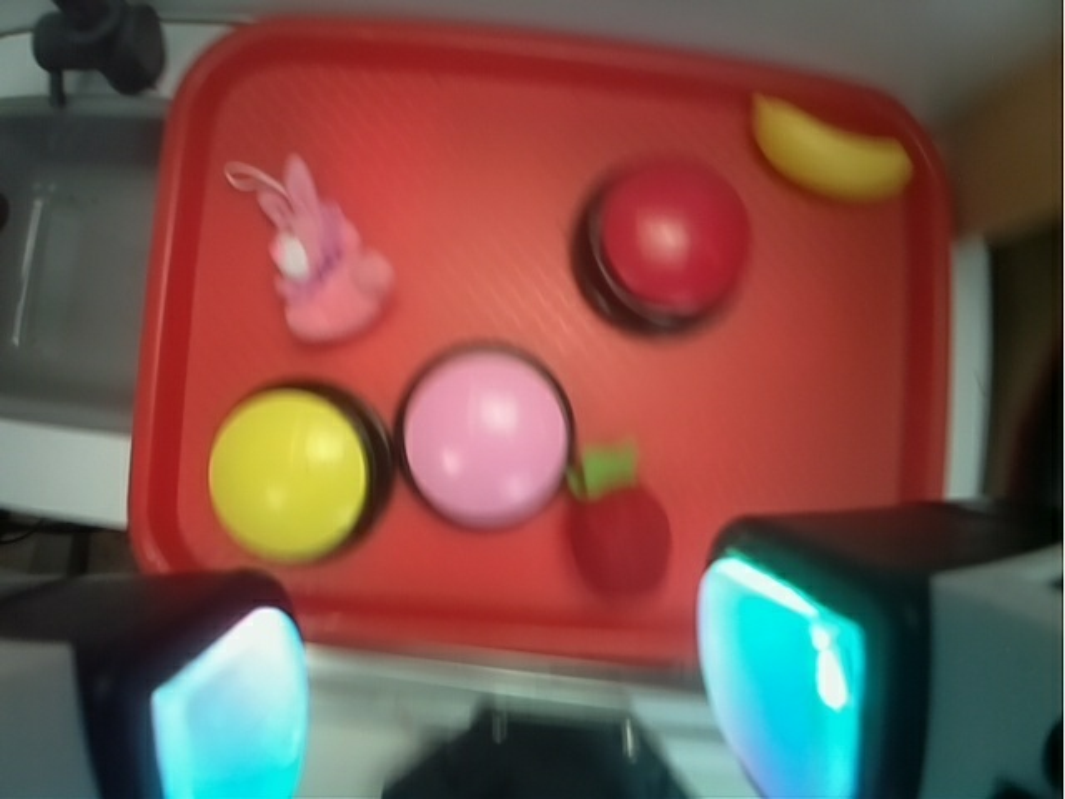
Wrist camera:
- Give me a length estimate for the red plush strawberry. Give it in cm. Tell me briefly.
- Roughly 7.0 cm at its longest.
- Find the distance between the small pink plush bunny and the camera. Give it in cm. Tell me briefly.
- Roughly 24.4 cm.
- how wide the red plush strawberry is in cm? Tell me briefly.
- 4.5 cm or so.
